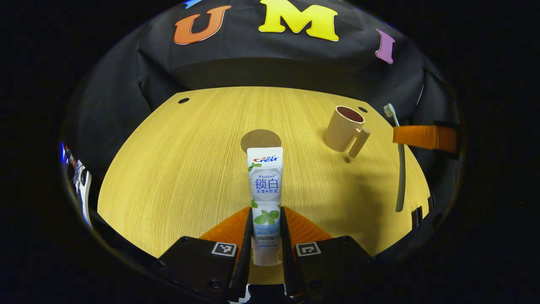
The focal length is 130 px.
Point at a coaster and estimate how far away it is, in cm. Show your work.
Location: (260, 139)
Endpoints: (240, 142), (278, 136)
Size in pixels = √((278 - 240)² + (142 - 136)²) = 38 px
Physical size ≈ 8.9 cm
Depth = focal length × physical size / size in pixels = 130 × 8.9 / 38 = 30.4 cm
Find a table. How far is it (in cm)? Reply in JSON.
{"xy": [177, 169], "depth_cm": 23.7}
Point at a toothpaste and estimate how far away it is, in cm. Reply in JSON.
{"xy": [265, 186], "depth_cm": 12.2}
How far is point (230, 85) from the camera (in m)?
0.526
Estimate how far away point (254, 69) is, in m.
0.467
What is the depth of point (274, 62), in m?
0.437
